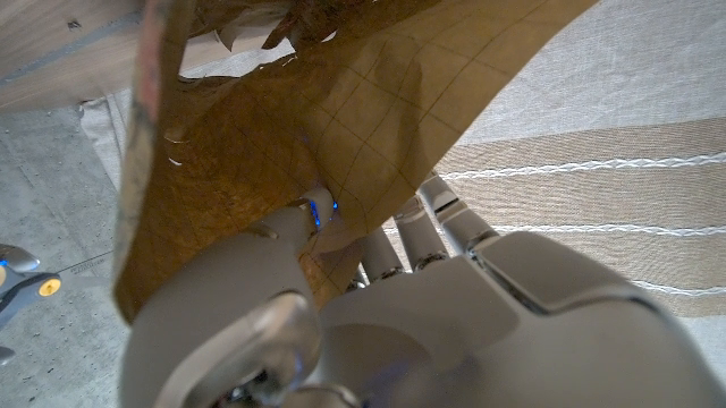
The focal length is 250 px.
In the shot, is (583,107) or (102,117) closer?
(583,107)

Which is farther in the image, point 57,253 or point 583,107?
point 57,253

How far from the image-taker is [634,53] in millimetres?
350

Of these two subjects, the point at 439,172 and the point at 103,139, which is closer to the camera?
the point at 439,172

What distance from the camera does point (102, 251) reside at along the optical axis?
75.8 centimetres

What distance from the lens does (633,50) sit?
1.146ft

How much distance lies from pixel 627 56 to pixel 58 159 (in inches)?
48.26

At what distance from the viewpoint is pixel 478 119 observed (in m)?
0.439

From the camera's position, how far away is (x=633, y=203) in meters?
0.415

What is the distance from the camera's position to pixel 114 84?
1.803 feet

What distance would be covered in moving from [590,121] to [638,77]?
0.222ft

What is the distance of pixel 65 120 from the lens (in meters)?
0.693

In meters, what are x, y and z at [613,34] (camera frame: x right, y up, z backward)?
(0.353, 0.224, -0.350)

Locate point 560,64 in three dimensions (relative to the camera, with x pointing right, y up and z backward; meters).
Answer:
(0.304, 0.201, -0.378)

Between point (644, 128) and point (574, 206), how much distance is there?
0.440ft

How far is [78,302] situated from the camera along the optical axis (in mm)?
706

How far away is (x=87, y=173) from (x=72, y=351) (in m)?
0.455
